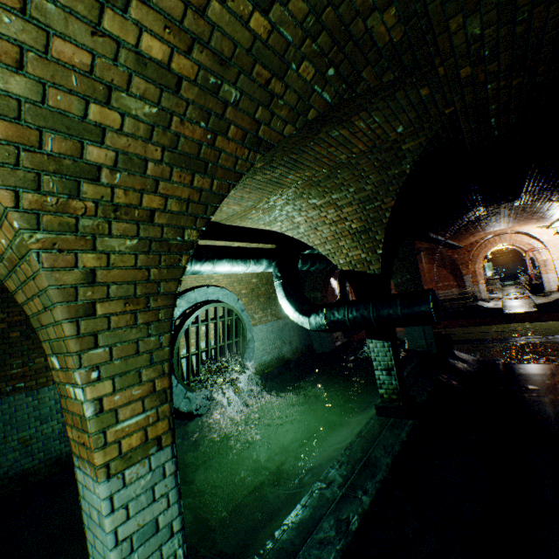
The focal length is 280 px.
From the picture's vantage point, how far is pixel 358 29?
1.83 m

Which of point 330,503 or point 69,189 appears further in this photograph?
point 330,503

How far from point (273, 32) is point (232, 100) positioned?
16.4 inches

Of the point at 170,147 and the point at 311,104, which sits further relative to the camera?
the point at 311,104

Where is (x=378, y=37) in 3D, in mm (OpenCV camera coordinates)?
(689, -1685, 1943)

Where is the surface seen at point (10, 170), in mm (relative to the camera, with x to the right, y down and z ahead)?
(-1164, -470, 1207)

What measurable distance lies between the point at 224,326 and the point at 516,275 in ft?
166

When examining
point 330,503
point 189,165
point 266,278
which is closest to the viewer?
point 189,165

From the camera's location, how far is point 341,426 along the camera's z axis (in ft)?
19.9

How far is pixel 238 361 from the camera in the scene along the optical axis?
8.60 metres

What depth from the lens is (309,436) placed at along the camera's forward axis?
6.00m

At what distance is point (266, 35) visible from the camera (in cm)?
159

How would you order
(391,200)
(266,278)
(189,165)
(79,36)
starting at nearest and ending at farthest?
(79,36), (189,165), (391,200), (266,278)

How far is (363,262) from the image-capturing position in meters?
5.47

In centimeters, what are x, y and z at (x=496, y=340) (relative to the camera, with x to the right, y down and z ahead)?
(813, 227, 1047)

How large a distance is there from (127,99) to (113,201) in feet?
1.70

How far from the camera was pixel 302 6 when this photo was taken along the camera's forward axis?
1.56 meters

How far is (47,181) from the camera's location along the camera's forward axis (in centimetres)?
131

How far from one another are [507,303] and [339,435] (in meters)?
20.8

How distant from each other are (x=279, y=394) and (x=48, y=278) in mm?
8329

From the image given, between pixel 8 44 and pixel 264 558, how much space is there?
432 centimetres

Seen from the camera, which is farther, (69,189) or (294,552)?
(294,552)

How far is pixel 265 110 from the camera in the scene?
193cm
